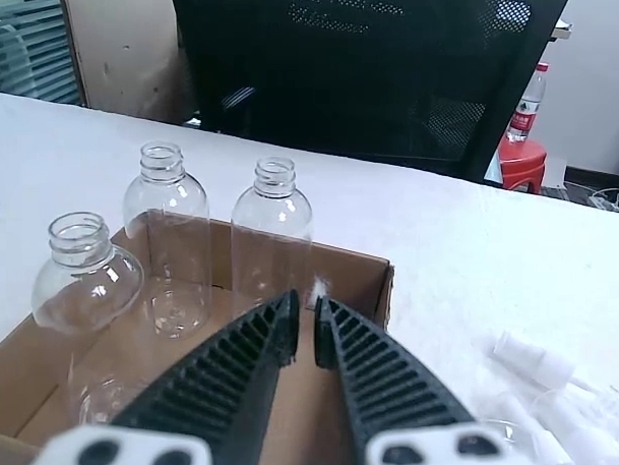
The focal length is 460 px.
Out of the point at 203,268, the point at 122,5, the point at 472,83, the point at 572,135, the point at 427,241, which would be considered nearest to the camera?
the point at 203,268

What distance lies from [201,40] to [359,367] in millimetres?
686

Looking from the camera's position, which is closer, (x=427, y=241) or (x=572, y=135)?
(x=427, y=241)

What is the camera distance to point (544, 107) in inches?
81.49

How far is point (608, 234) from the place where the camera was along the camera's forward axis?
1.368 ft

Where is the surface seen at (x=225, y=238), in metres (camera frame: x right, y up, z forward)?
(-0.054, -0.004, 0.295)

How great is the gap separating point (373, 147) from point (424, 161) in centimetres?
8.3

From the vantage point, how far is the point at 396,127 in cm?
68.9

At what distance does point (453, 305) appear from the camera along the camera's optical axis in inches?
12.75

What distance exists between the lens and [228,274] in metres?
0.311

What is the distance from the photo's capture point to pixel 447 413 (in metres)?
0.086

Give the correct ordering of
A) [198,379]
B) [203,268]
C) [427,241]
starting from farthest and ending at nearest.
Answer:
1. [427,241]
2. [203,268]
3. [198,379]

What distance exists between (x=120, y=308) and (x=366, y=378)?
0.386ft

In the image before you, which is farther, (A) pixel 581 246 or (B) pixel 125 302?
(A) pixel 581 246

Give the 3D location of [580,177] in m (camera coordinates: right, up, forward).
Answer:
(1.335, 0.270, 2.223)

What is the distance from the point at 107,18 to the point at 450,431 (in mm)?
1634

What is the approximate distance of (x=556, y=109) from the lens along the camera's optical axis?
2067 mm

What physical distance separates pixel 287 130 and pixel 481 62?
0.997 ft

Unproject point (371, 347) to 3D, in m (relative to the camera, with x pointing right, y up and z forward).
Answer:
(0.015, -0.027, 0.108)

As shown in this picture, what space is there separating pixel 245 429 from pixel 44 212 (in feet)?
1.139

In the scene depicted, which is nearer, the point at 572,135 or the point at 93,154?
the point at 93,154

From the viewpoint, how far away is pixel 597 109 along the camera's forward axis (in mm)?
2036

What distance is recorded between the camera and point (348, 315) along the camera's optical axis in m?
0.125
